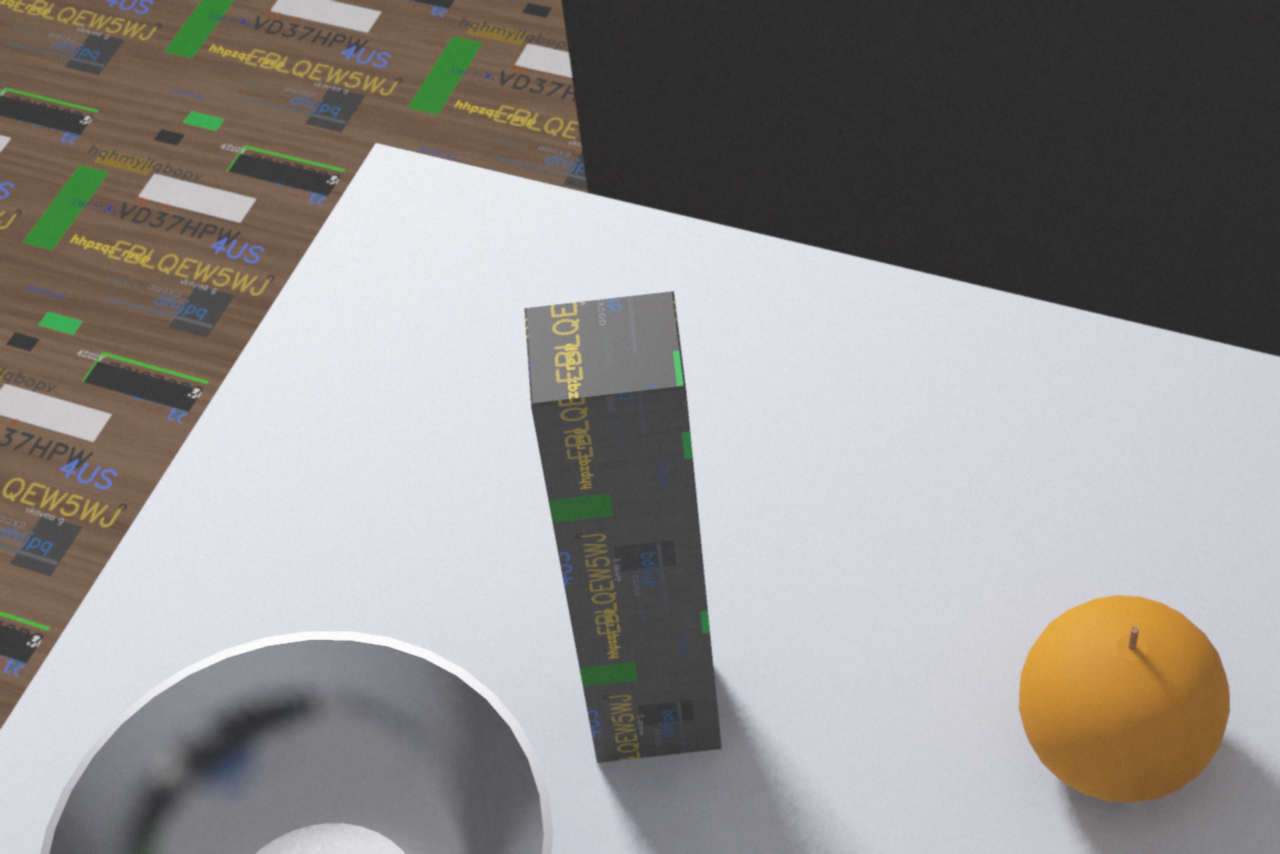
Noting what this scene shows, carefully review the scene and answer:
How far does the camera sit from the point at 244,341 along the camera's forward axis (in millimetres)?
1853

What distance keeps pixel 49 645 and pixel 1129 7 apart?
989 mm

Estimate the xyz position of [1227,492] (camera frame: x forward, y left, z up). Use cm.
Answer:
(83.5, -21.7, -2.4)

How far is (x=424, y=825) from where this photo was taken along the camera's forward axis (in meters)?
0.77

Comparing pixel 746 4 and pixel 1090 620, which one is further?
pixel 746 4

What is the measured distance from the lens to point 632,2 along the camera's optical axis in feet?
3.80

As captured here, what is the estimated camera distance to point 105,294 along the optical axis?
1898 mm

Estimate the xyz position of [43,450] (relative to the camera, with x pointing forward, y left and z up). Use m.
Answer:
(1.798, 0.474, -0.019)

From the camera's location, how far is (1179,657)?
723 mm

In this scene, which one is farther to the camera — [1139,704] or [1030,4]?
[1030,4]

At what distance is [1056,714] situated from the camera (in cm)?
72.7

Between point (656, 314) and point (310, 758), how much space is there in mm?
231

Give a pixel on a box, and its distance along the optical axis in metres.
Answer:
(626, 519), 0.675 metres

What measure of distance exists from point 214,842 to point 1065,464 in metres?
0.34

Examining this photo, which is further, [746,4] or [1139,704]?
[746,4]

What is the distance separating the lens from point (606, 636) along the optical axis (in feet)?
2.37

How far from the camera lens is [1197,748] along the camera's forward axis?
0.72m

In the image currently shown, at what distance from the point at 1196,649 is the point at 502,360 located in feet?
1.01
